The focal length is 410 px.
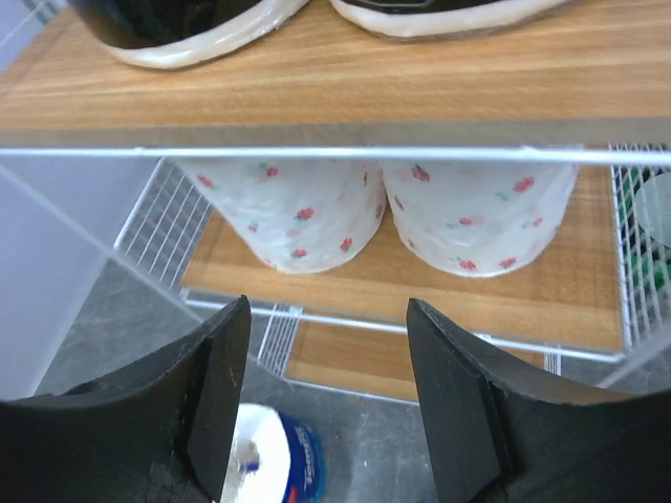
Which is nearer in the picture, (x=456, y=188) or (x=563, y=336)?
(x=456, y=188)

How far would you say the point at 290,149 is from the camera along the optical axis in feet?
0.415

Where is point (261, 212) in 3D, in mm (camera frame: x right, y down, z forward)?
(-40, -22, 227)

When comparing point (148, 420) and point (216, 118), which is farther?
point (216, 118)

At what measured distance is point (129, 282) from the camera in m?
0.667

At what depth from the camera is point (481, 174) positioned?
174 millimetres

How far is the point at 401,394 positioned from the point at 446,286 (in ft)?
0.814

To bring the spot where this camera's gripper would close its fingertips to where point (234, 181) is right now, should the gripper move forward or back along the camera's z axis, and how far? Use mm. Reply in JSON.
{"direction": "forward", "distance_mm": 57}

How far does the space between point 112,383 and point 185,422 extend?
0.054ft

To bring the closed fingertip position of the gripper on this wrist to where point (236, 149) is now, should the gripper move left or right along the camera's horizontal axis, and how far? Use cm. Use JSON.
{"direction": "left", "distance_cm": 3.0}

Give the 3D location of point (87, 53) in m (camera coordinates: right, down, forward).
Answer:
(-0.106, -0.085, 0.174)

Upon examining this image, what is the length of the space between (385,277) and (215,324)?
0.167 m

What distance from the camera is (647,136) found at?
9.3cm

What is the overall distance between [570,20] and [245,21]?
0.327ft

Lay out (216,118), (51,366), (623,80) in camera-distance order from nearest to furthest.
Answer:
(623,80) < (216,118) < (51,366)

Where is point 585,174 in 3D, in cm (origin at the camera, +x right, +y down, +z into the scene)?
(16.7, -5.2, 26.9)

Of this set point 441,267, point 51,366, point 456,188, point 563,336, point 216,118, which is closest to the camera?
point 216,118

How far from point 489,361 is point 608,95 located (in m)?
0.069

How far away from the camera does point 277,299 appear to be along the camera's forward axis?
0.933 ft

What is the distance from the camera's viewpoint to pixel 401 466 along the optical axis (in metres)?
0.435

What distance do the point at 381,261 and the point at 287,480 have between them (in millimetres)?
221

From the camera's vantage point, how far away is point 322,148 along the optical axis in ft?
0.402

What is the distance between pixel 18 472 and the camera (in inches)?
1.74

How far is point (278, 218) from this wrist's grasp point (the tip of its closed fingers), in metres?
0.096

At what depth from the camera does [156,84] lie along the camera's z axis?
148 mm

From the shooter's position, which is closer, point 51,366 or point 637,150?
point 637,150

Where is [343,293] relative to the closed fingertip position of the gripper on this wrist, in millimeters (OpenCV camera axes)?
(8, 7, 123)
